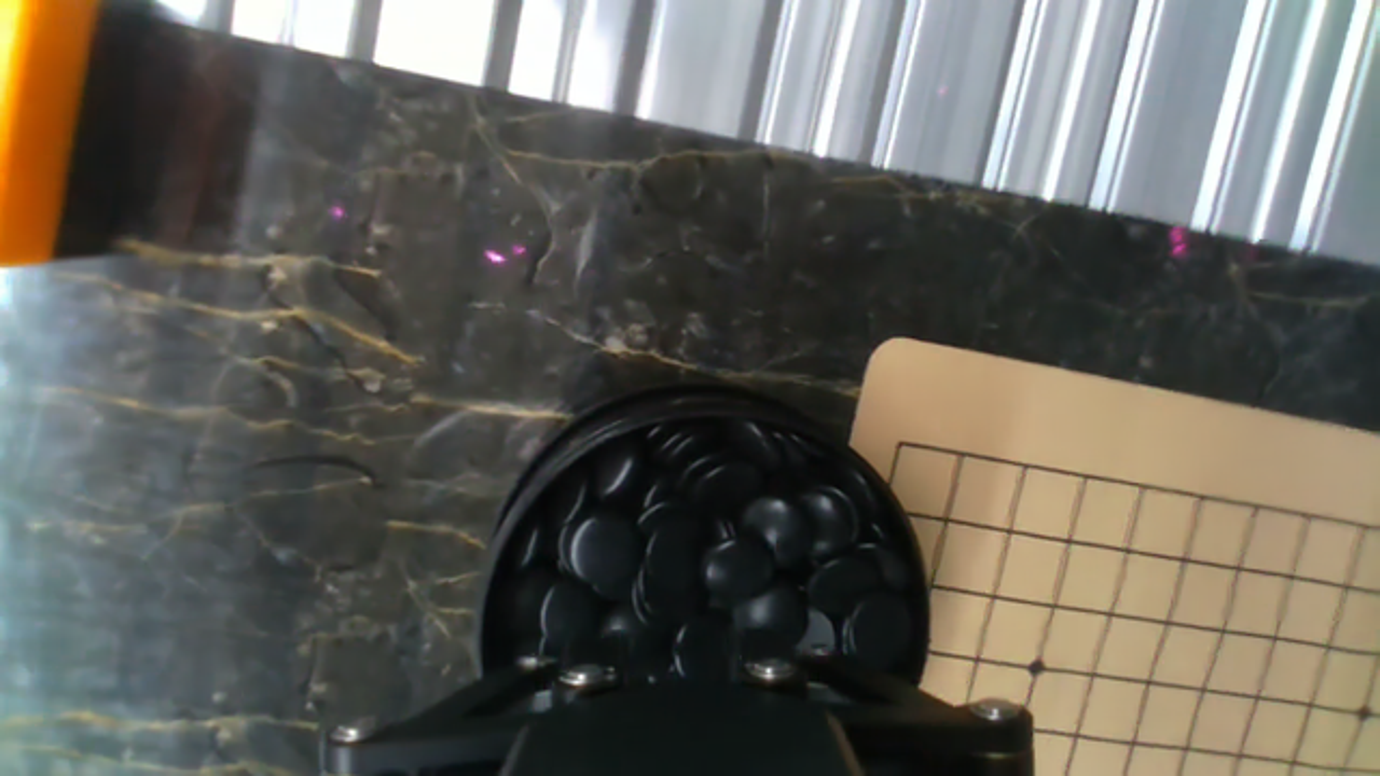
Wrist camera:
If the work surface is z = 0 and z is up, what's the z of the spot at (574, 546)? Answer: Its height is 4.3 centimeters.
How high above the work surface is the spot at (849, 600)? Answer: It's 4.8 centimeters up.
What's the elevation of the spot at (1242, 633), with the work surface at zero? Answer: Its height is 0.0 centimeters.
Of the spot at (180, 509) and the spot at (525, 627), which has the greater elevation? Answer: It's the spot at (525, 627).
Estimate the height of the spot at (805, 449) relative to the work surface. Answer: Its height is 4.8 centimeters.
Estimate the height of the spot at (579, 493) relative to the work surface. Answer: It's 4.5 centimeters up.
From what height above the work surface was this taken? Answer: It's 31.1 centimeters up.
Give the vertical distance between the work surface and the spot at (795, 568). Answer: It's 4.5 centimeters up.
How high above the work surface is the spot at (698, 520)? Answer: It's 4.5 centimeters up.
